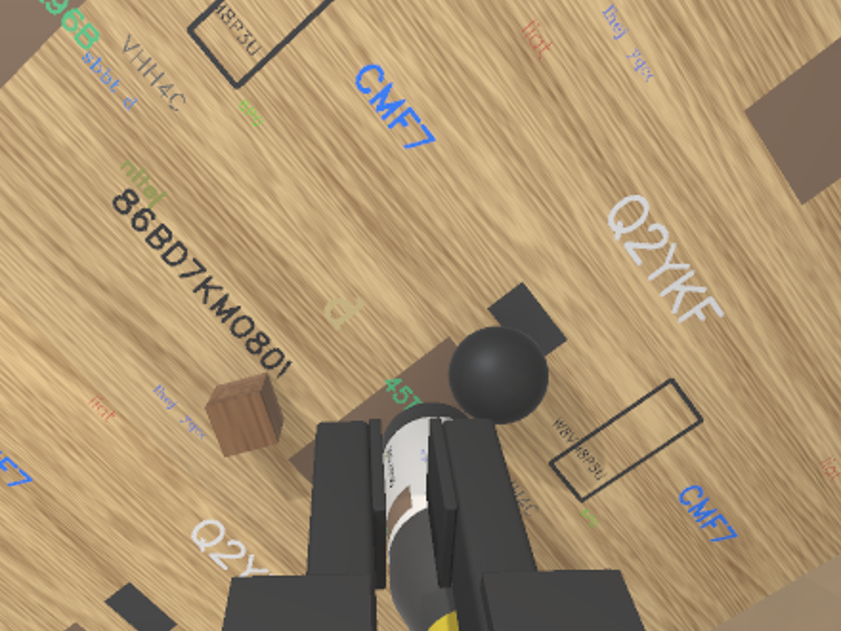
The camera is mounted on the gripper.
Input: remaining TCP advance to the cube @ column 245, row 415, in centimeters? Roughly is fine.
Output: The cube @ column 245, row 415: 10cm.
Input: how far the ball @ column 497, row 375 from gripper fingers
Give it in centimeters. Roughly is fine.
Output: My estimate: 11cm.
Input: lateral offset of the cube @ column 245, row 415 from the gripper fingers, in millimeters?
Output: It comes to 55mm left.
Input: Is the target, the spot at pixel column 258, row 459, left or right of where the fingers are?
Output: Should be left.
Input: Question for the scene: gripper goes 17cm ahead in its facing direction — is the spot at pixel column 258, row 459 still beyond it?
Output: No
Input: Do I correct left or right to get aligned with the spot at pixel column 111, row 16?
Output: Hmm, left.
